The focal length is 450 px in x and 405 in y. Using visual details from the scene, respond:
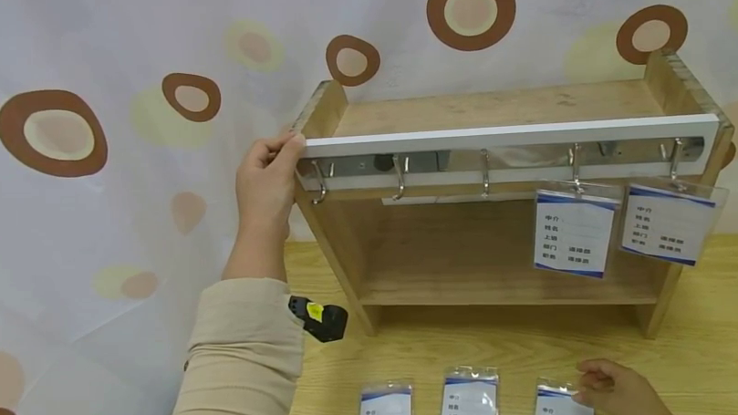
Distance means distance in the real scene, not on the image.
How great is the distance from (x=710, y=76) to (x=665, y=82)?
0.389 ft

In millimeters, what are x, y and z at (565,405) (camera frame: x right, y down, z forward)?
(238, 267, 532)

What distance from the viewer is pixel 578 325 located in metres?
0.604

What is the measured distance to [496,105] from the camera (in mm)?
522

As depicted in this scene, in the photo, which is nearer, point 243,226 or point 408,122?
point 243,226

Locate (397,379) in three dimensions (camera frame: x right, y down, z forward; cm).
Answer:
(3.9, 25.6, 61.8)

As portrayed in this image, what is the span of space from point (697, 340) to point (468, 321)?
0.985 ft

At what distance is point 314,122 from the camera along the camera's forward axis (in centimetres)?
50.6

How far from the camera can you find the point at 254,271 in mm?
364

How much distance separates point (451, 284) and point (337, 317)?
23.1 cm

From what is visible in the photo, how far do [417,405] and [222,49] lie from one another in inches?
21.74

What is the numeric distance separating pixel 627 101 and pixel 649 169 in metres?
0.158

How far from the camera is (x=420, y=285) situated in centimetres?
59.3

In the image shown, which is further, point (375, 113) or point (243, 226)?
point (375, 113)

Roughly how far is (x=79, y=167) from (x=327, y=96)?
26.9 centimetres

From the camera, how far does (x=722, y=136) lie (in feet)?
1.071

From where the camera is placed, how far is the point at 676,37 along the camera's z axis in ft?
1.508

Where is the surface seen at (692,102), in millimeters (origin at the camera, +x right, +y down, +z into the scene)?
(288, -103, 365)

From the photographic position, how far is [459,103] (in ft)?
1.785

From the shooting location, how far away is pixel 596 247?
39.8 centimetres
